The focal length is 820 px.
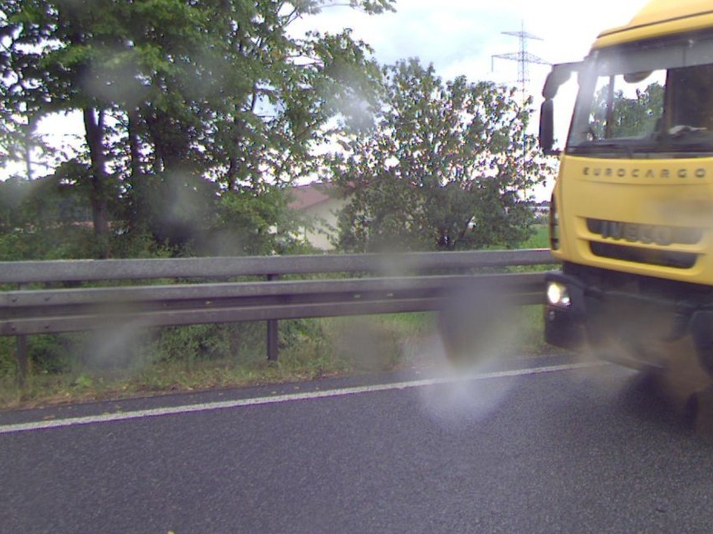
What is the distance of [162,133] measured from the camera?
1102cm

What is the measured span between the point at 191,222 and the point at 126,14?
304 cm

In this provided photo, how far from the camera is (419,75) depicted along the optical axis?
30.7 meters

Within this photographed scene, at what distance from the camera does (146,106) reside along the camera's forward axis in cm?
929

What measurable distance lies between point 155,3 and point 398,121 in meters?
24.5

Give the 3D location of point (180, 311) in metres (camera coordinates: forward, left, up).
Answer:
(6.54, 1.37, -0.32)

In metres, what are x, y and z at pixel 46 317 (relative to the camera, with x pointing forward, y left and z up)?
(6.07, 2.22, -0.34)

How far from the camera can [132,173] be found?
32.4 ft

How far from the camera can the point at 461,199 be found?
3055cm

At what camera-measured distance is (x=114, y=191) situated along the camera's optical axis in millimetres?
11257

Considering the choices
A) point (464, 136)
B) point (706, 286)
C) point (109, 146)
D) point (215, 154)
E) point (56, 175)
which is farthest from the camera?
point (464, 136)

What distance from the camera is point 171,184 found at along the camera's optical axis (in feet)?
34.7

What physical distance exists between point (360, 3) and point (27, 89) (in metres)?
4.99

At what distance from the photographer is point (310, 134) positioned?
37.7 feet

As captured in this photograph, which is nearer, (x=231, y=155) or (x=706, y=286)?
(x=706, y=286)

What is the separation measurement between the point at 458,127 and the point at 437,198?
4421 millimetres

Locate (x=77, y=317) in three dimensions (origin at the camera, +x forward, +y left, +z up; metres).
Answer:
(6.17, 2.04, -0.34)

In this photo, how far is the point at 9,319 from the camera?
19.6ft

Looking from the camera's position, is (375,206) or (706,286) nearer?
(706,286)

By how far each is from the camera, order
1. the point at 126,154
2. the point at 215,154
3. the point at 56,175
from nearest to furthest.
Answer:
1. the point at 56,175
2. the point at 126,154
3. the point at 215,154

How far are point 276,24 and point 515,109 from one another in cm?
2030

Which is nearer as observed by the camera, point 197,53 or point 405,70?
point 197,53

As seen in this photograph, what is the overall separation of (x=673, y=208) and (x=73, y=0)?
19.8 ft
